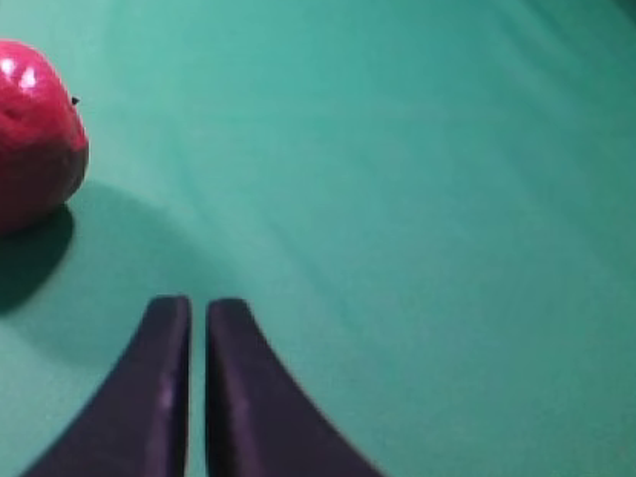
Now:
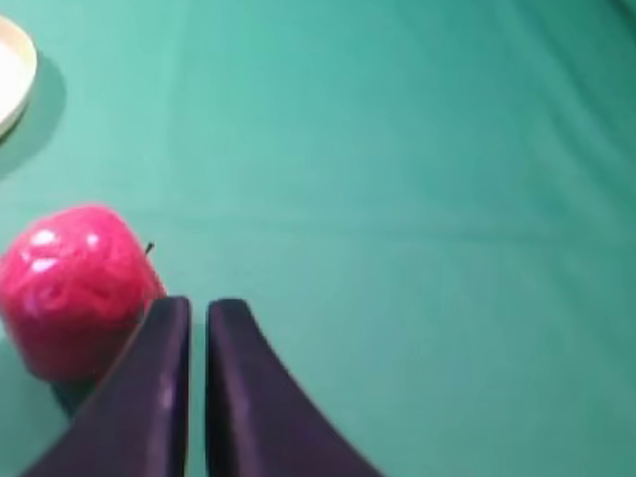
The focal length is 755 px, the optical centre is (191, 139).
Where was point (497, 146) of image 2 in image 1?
[448, 48]
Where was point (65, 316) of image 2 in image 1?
out of view
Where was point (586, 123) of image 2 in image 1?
[538, 30]
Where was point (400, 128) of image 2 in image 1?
[349, 32]
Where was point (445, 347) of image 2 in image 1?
[393, 215]
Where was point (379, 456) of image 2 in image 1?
[320, 312]
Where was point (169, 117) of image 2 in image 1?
[107, 21]
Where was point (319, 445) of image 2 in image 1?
on the gripper
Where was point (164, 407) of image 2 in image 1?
on the gripper
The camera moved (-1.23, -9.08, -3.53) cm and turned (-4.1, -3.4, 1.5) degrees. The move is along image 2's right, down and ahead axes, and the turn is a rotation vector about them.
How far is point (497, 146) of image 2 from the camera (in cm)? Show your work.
Same point in image 1: (448, 48)
Lens distortion: small
With the camera's turn undone = (448, 48) rotated by (4.1, 3.4, -1.5) degrees = (499, -18)
Disparity in y = -18 - 146 = -164 px
Pixels from centre = -18 - 139 = -157 px
Depth = (focal length * move down - pixels from centre * move ahead) / disparity = (755 * (-9.08) - (-157) * (-3.53)) / (-164) = (-6855.4 - 554.21) / (-164) = -7409.61 / (-164) = 45.2 cm
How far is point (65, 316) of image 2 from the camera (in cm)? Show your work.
Same point in image 1: out of view, so can't triangulate
Depth ≈ 31.1 cm
